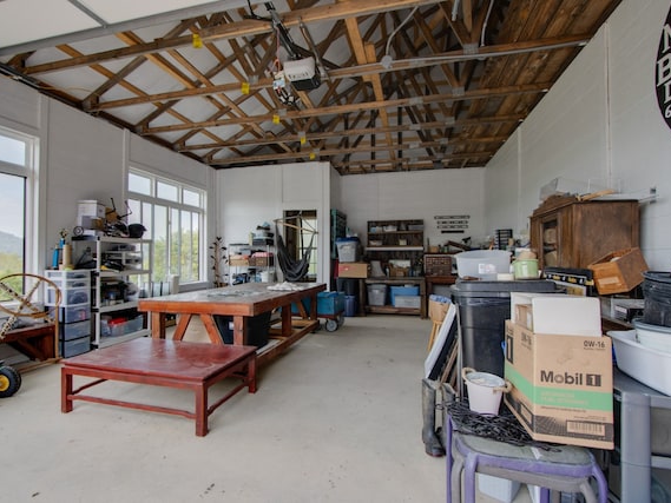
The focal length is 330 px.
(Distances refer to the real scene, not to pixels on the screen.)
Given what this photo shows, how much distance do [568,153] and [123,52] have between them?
17.3 feet

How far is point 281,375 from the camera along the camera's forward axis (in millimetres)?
3534

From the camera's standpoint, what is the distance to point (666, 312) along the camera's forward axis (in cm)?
140

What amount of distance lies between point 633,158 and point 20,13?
5272 mm

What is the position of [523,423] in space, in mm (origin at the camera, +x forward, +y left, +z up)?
(1389, -773, -714)

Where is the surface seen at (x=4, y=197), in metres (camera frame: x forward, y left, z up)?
(3.86, 4.15, 0.68)

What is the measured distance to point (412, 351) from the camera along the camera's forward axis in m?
4.51

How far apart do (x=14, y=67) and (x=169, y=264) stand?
12.9ft

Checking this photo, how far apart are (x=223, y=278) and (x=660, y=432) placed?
26.4 feet

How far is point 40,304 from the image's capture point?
13.5 feet

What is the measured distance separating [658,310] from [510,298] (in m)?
0.56

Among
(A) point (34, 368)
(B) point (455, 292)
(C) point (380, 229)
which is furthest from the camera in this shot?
(C) point (380, 229)

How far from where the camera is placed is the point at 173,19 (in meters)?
2.71

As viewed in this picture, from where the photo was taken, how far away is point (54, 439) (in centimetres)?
219

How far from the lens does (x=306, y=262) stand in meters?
7.12

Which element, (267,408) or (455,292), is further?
(267,408)

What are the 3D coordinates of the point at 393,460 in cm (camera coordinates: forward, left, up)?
(209, -36, -133)

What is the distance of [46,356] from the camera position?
3869 mm

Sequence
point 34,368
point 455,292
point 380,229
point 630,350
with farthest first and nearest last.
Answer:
point 380,229 → point 34,368 → point 455,292 → point 630,350

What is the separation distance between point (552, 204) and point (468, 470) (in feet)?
9.13

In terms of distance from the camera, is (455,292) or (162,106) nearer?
(455,292)

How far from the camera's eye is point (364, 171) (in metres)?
8.98
